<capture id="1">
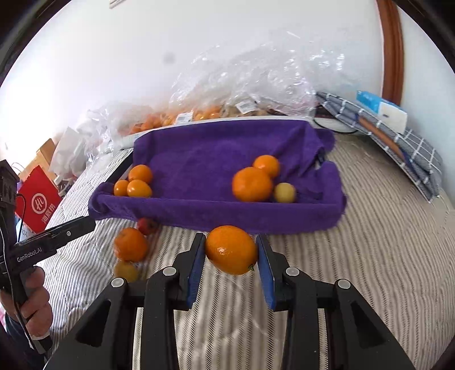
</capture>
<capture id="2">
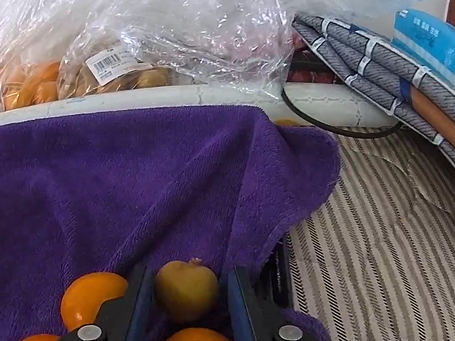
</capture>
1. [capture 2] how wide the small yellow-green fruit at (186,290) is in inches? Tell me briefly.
About 0.9 inches, judging by the image.
